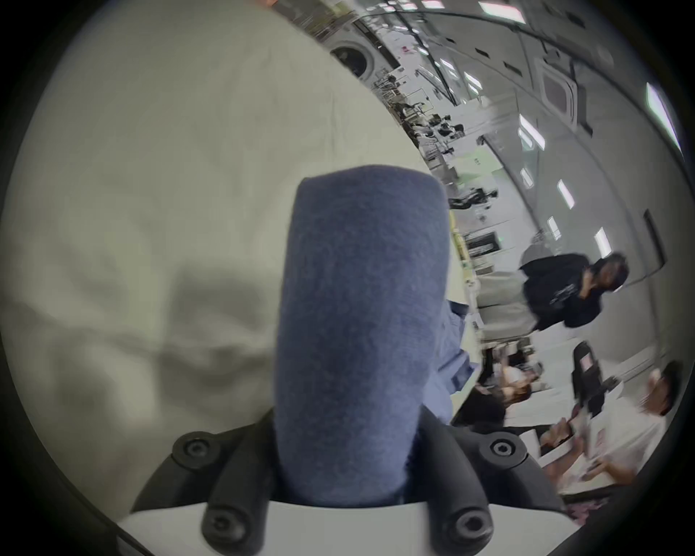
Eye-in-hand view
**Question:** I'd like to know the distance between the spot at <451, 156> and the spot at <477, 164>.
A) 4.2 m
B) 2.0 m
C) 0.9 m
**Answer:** C) 0.9 m

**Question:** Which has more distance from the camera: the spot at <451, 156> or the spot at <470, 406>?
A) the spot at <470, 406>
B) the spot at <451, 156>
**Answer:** B) the spot at <451, 156>

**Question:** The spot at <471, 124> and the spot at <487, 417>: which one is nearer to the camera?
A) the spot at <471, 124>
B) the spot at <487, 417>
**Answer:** B) the spot at <487, 417>

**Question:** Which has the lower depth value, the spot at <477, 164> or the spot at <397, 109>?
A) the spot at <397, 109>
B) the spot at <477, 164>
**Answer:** B) the spot at <477, 164>

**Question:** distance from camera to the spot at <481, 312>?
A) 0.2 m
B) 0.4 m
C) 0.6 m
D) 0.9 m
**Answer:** D) 0.9 m

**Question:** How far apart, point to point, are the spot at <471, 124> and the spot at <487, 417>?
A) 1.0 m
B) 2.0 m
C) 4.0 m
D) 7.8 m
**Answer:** D) 7.8 m

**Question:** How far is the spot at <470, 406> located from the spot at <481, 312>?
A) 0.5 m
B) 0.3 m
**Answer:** A) 0.5 m

